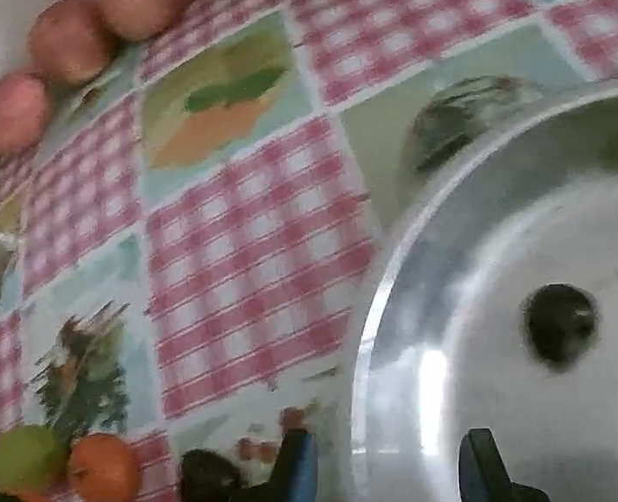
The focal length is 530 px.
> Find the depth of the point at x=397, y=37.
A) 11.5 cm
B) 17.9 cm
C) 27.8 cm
C
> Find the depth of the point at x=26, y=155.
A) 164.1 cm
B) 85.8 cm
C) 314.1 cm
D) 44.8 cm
D
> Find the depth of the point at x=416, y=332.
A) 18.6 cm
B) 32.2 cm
A
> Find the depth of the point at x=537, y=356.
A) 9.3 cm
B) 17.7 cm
B
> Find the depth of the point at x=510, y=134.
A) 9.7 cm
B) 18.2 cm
B
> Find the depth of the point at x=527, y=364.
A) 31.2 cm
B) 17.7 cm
B
